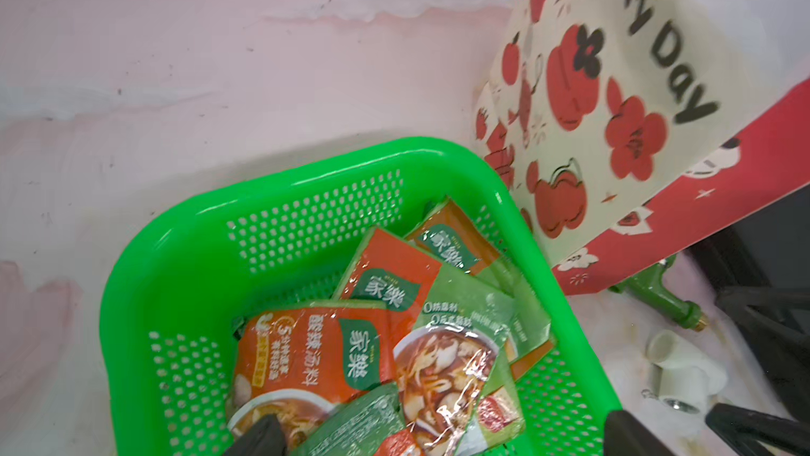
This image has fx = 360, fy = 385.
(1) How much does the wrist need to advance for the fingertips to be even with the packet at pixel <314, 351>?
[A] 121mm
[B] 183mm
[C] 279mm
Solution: A
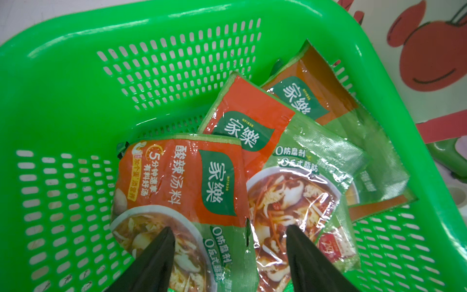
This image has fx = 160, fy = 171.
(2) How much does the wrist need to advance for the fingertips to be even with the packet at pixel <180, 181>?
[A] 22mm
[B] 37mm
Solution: B
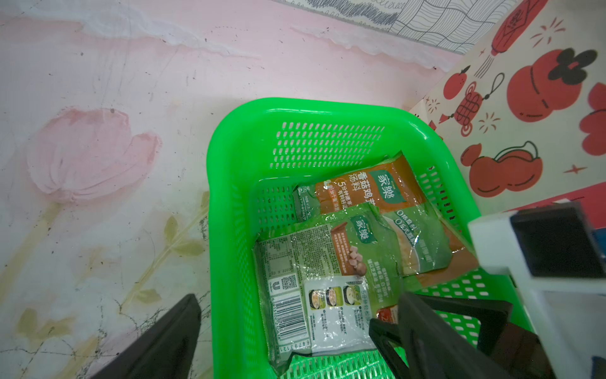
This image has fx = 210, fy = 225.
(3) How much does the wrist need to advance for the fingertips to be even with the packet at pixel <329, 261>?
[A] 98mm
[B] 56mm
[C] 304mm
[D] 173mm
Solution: A
